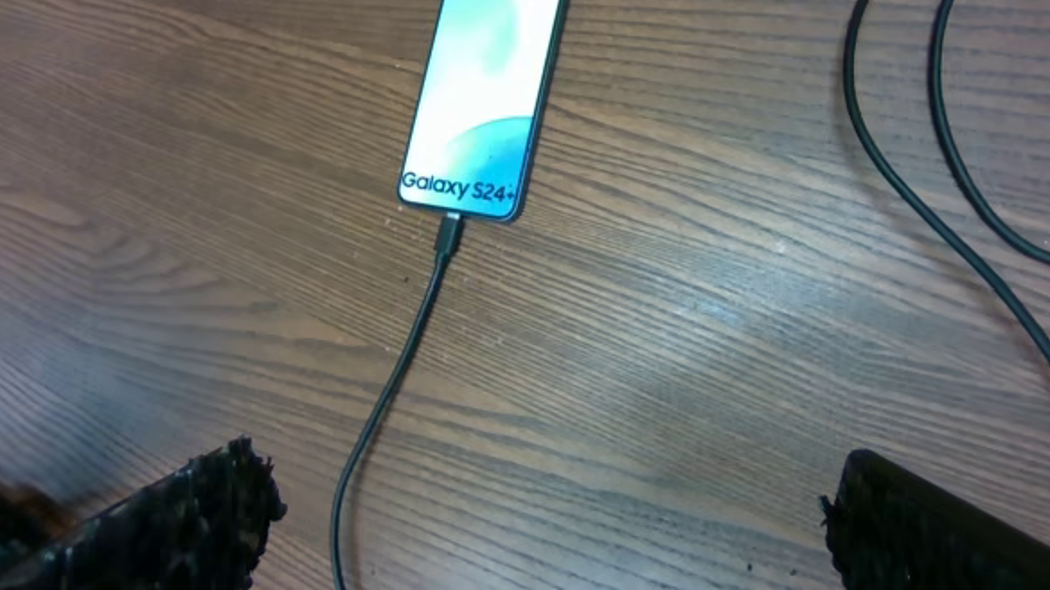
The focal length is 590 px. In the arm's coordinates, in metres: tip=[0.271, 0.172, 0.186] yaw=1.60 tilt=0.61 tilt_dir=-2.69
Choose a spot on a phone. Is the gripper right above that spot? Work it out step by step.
Phone: pixel (464, 175)
Going straight down, the gripper lands at: (669, 382)
Gap right in the image ≈ -0.108 m
Gap up in the image ≈ 0.108 m
Image right, in the arm's axes = (cos(yaw), sin(yaw)) = (cos(1.60), sin(1.60)) = (-0.029, 1.000)
Image up, in the arm's axes = (-sin(yaw), cos(yaw)) = (-1.000, -0.029)
Move = gap right × image right + gap up × image up = -0.108 × (-0.029, 1.000) + 0.108 × (-1.000, -0.029) = (-0.105, -0.111) m
Target = tip + move = (0.271, 0.172) + (-0.105, -0.111) = (0.166, 0.061) m
Distance to move = √((-0.105)² + (-0.111)²) = 0.153 m
Lined up (within 0.02 m)? 0.153 ≥ 0.02, so no
